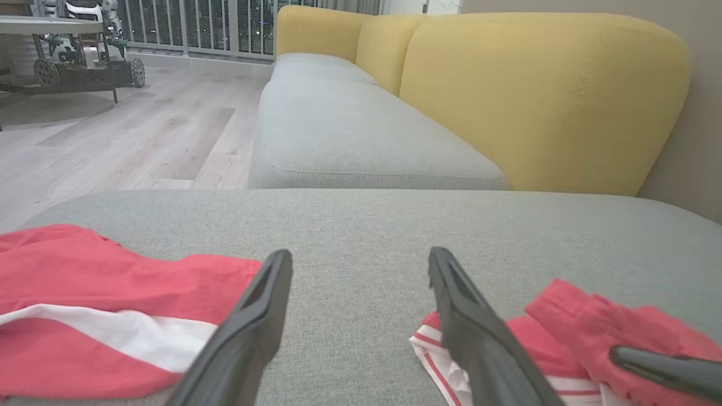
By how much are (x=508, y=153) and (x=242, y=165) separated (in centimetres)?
111.5

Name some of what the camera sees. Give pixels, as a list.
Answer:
- garment [614, 321]

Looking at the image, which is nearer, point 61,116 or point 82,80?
point 61,116

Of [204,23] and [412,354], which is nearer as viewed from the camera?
[412,354]

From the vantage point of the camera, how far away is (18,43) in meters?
2.402

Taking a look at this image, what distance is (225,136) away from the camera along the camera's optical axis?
5.985 ft

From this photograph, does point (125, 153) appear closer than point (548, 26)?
No

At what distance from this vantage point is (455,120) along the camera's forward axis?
1091mm

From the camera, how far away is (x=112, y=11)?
2.395 meters

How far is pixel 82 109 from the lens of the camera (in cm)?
196.4

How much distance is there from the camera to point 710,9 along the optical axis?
683 millimetres

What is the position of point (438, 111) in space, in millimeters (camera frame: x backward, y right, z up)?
(-1220, 268, 320)

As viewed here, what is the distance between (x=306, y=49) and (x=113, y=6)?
1402 mm

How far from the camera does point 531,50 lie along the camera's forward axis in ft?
2.602

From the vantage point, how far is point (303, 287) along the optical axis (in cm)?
29.9

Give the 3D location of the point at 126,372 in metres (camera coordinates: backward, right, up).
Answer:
(-0.203, -0.141, -0.103)

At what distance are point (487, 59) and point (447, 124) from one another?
0.786ft

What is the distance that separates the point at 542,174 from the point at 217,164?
1.273m
